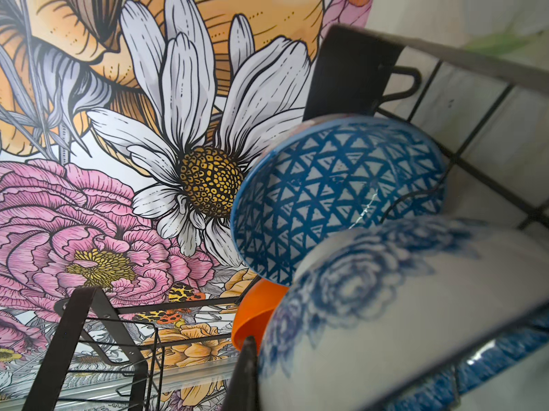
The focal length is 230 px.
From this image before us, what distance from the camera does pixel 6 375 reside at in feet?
1.534

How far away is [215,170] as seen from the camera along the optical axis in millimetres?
279

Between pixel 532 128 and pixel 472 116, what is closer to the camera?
pixel 532 128

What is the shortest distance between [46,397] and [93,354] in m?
0.492

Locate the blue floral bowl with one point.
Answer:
(388, 302)

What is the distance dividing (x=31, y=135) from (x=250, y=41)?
0.220 m

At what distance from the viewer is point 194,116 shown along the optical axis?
0.236m

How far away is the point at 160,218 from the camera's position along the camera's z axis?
0.996 feet

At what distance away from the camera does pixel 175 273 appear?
0.381 m

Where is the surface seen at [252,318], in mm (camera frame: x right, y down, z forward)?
(-18, 83, 176)

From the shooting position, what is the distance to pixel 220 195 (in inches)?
11.94

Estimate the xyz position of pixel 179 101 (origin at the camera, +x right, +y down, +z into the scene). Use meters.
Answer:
(-0.092, -0.094, 0.224)

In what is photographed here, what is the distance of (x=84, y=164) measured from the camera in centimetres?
23.9

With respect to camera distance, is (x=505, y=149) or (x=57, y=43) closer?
(x=505, y=149)

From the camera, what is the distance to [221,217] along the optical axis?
32.7 cm

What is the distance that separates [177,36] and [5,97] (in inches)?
6.06

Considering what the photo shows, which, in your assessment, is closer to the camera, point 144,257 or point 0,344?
point 144,257

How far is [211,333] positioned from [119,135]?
0.496m
